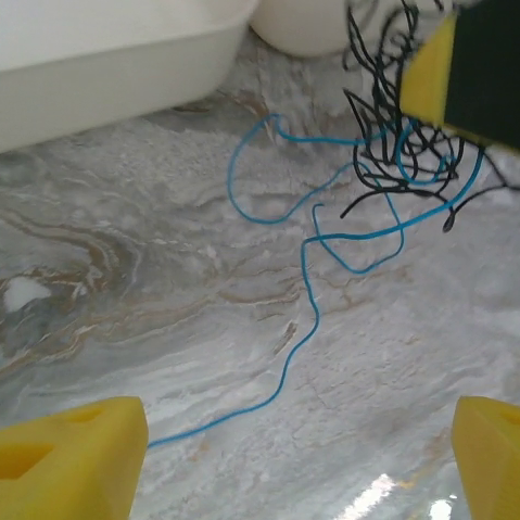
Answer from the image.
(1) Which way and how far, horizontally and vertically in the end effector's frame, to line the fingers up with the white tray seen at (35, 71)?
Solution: Left: 12.2 centimeters, up: 6.7 centimeters
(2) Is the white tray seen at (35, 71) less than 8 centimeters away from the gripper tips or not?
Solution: No
